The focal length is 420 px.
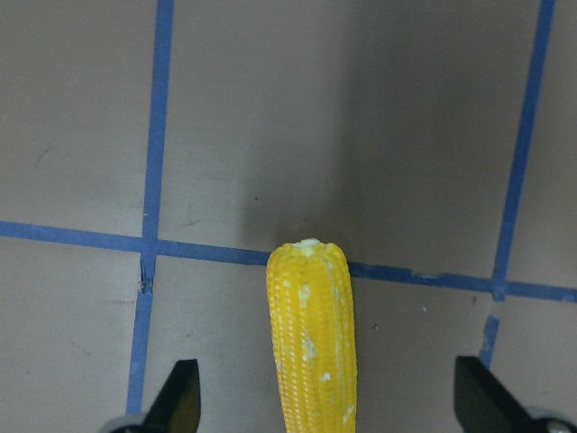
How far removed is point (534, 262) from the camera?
0.947 ft

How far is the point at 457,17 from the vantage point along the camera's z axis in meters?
0.262

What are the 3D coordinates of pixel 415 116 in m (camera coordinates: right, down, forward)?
(0.079, -0.064, 0.270)

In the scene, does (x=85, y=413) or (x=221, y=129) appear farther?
(x=85, y=413)

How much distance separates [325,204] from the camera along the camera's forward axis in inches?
10.82

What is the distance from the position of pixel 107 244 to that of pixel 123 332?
2.40 inches

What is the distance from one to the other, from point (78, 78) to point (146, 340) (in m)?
0.174

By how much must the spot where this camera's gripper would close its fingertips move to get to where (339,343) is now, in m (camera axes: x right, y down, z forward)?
(0.015, 0.015, 0.079)

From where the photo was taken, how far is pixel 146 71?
0.257 metres

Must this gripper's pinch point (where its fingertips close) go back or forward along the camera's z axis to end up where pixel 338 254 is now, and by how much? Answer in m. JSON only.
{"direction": "forward", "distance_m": 0.088}

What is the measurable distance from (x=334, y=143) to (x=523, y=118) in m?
0.126

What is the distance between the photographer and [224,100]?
0.859 feet

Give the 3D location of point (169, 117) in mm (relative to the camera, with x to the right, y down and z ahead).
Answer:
(-77, -61, 262)

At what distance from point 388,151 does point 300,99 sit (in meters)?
0.066

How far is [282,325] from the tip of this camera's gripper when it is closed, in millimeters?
83

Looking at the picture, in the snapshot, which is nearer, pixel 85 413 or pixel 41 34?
pixel 41 34

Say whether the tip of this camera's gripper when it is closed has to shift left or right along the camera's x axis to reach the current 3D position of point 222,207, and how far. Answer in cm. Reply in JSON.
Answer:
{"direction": "left", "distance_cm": 5.8}

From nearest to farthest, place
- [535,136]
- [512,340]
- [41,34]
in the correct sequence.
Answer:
[41,34], [535,136], [512,340]

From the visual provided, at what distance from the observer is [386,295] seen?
286mm

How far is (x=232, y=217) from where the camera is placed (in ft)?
0.895

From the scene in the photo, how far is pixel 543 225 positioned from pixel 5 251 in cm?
35.7

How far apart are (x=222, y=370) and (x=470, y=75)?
0.256 meters

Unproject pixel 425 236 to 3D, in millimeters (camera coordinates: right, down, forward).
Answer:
(90, 14, 282)

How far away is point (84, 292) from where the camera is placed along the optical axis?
27.5 cm

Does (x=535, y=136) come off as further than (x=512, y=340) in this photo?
No

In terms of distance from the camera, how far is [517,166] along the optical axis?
27.8 cm

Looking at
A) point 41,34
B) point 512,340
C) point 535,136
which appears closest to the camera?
point 41,34
